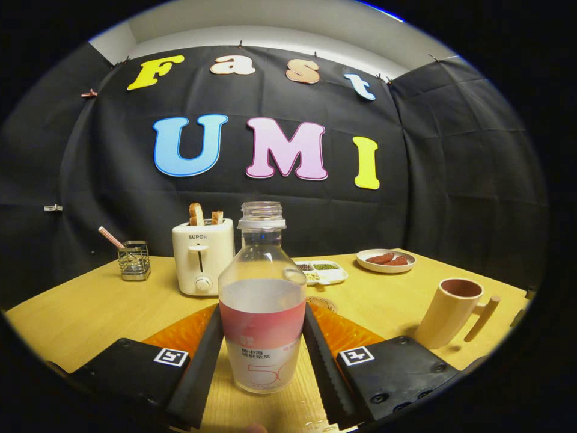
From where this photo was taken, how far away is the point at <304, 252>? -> approximately 31.2 inches
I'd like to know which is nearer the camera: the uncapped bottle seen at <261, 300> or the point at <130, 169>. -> the uncapped bottle seen at <261, 300>
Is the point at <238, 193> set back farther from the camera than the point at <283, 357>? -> yes
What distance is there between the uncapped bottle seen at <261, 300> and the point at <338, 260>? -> approximately 22.7 inches
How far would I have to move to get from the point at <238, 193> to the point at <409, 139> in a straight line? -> approximately 44.4 inches
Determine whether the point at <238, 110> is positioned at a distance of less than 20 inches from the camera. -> no
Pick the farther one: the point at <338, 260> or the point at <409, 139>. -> the point at <409, 139>
